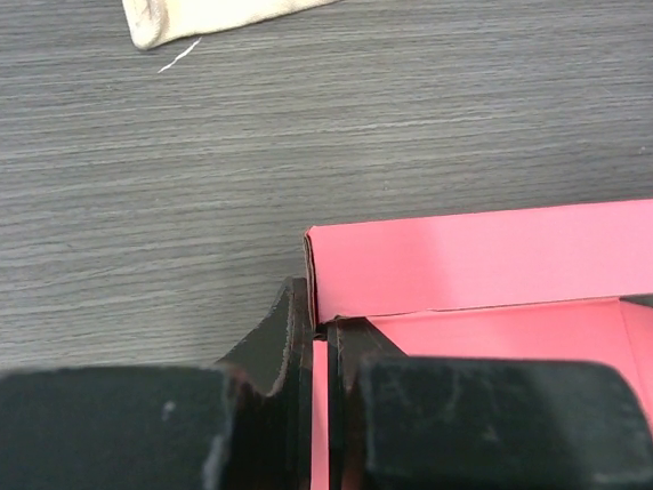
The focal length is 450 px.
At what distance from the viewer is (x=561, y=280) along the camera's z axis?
0.100 metres

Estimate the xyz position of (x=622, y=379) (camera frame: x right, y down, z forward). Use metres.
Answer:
(0.023, 0.011, 0.035)

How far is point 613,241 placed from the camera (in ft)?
0.335

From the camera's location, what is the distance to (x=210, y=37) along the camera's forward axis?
20.8 centimetres

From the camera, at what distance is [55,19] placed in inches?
8.21

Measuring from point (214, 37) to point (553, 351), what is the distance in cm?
20.2

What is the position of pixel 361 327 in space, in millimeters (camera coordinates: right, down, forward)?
(8, 19, 103)

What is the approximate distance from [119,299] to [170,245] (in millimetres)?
30

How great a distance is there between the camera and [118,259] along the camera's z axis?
0.184m

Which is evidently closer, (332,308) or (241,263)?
(332,308)

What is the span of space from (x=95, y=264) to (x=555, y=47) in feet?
0.756

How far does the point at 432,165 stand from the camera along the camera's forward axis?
0.644 feet

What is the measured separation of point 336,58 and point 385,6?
38mm

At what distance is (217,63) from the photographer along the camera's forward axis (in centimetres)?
20.5

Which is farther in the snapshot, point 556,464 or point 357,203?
point 357,203

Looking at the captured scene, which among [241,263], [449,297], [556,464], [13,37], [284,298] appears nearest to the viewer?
[556,464]

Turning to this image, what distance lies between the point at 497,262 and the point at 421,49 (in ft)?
0.473

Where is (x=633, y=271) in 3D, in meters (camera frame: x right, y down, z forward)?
(0.070, 0.006, 0.100)

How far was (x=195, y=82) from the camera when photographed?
0.203m

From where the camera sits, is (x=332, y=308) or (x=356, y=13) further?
(x=356, y=13)

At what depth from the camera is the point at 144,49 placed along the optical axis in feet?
0.664

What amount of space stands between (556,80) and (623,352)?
0.124m

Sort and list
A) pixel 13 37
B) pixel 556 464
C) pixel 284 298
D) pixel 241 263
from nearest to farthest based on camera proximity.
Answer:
1. pixel 556 464
2. pixel 284 298
3. pixel 241 263
4. pixel 13 37
